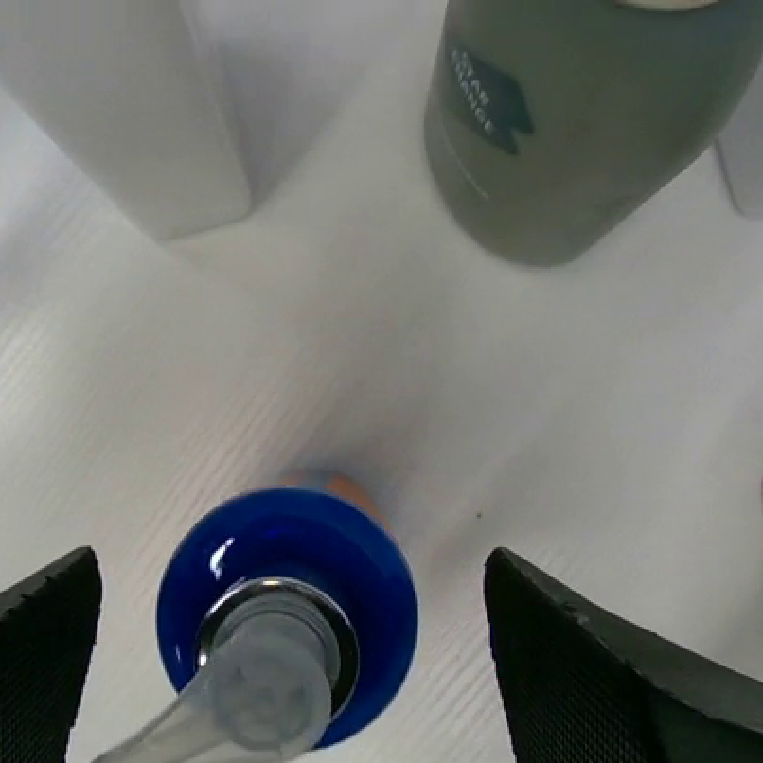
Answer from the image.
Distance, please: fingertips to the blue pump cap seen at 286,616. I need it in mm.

~24 millimeters

